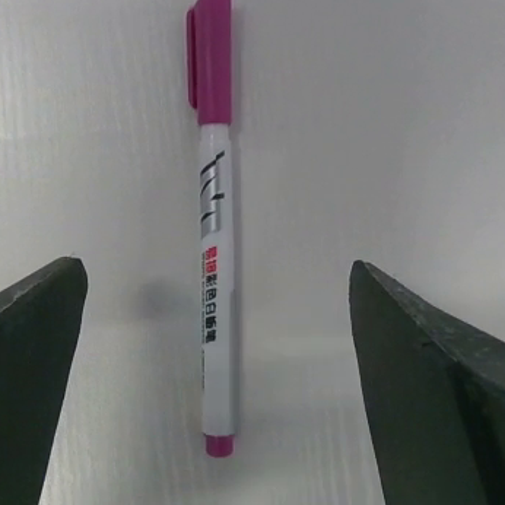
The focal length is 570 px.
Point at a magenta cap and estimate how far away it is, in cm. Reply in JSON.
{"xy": [209, 18], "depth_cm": 18.2}
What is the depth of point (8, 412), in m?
0.102
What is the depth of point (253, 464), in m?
0.188
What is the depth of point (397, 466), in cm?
10.5
